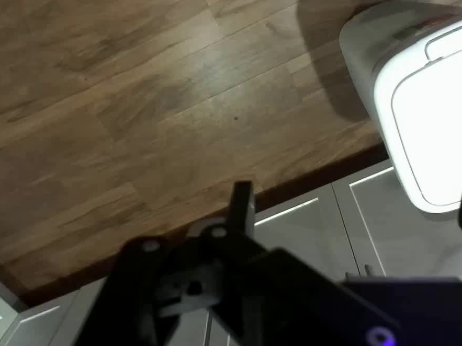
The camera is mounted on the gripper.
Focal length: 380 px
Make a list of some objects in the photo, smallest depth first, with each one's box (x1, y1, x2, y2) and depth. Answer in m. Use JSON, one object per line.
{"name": "gray cabinet", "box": [209, 185, 358, 346], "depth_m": 1.279}
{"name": "gray cabinet", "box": [49, 279, 105, 346], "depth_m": 1.415}

